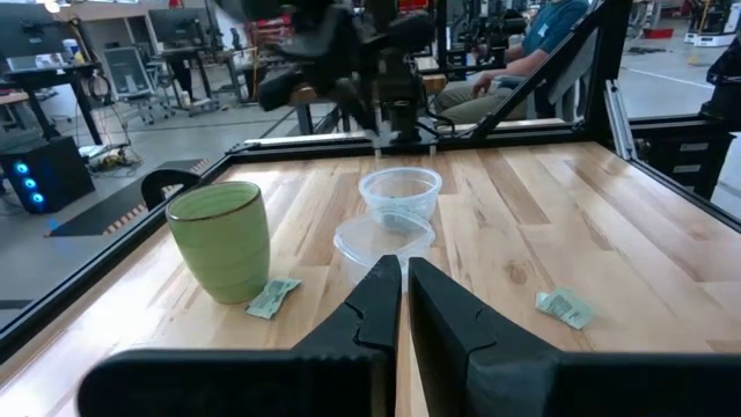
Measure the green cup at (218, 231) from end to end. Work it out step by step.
Real span ≈ 12.9 cm
Edges: (209, 184), (233, 303)
Apparent span = √((233 − 209)² + (303 − 184)²) = 121 px
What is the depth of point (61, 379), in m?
0.319
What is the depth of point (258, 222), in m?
0.369
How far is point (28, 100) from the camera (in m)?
3.144
